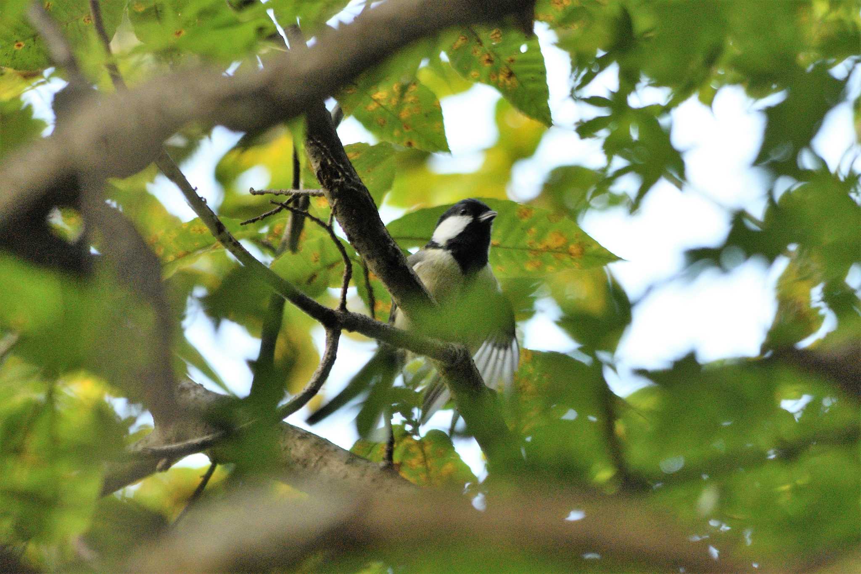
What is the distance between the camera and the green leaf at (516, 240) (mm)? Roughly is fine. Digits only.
533
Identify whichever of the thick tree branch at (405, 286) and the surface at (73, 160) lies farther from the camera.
thick tree branch at (405, 286)
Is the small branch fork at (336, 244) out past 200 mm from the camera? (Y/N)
Y
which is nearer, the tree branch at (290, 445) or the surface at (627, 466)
surface at (627, 466)
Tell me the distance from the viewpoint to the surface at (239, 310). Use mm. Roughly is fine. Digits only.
277
